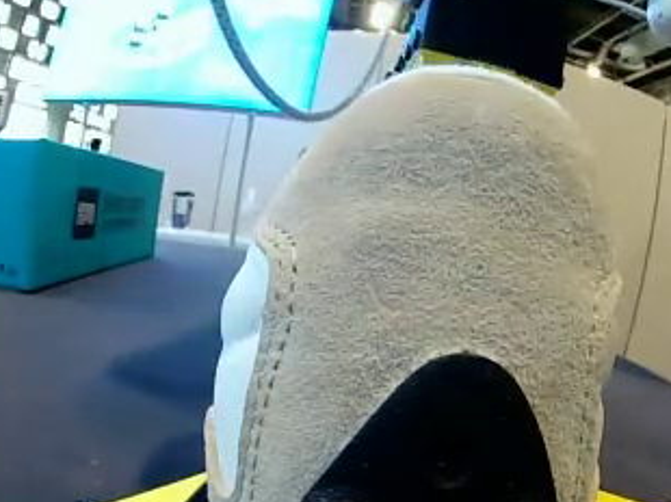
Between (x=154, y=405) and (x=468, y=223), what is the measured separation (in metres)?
0.190

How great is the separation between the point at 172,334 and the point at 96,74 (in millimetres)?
1526

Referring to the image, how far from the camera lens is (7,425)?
148 mm

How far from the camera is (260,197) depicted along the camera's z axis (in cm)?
229.1

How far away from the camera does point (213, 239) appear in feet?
6.100

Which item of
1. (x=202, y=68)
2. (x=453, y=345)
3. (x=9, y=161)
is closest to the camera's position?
(x=453, y=345)

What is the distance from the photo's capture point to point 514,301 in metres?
0.063

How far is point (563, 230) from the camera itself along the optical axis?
0.212ft

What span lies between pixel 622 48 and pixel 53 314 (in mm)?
5356

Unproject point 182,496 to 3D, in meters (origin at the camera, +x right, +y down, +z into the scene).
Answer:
(-0.035, 0.053, 0.087)

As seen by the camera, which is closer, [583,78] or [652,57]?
[583,78]

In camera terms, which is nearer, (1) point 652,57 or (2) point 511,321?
(2) point 511,321

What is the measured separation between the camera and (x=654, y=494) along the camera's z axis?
6.07 inches

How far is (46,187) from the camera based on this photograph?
36.4cm

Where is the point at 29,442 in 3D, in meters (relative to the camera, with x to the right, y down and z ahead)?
(-0.125, 0.070, 0.141)

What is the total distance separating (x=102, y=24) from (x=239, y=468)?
183.5 cm

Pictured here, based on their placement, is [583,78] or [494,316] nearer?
[494,316]

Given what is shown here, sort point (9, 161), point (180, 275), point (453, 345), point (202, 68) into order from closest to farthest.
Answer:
point (453, 345), point (9, 161), point (180, 275), point (202, 68)

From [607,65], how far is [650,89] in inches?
22.29

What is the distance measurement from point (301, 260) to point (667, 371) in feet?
9.372

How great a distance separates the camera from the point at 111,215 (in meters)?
0.526

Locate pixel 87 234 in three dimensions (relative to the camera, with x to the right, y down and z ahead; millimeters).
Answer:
(-281, -26, 466)

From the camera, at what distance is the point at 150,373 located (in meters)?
0.240
